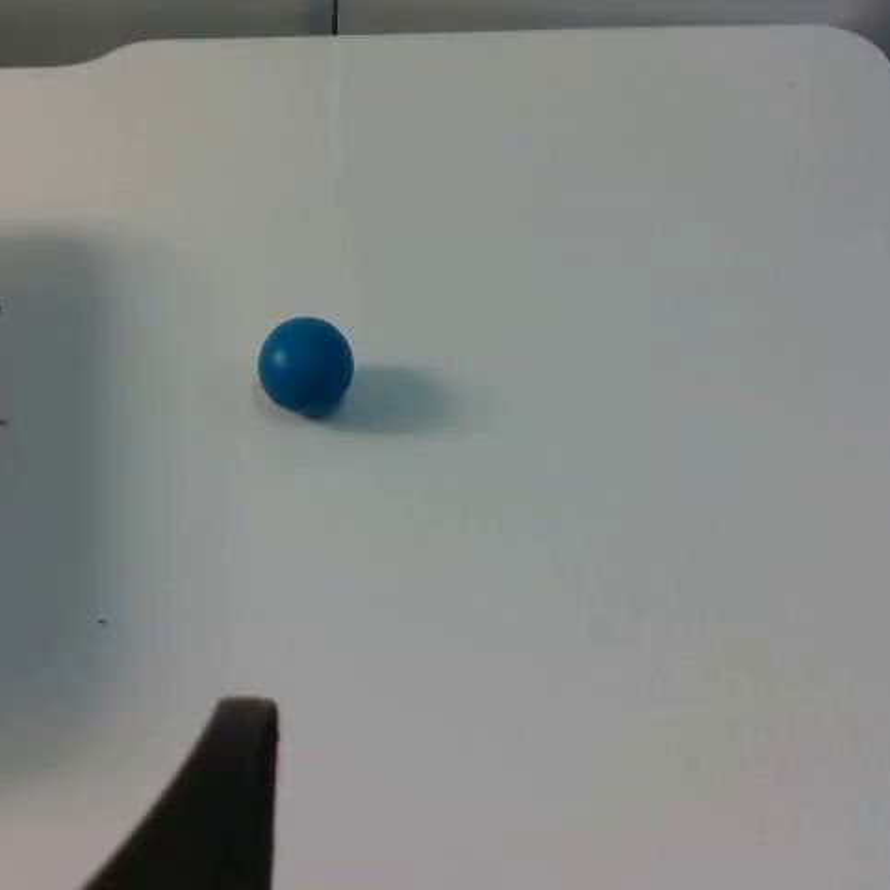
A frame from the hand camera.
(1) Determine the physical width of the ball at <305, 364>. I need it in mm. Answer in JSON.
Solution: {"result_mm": 40}
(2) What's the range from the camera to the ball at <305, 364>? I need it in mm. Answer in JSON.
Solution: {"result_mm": 467}
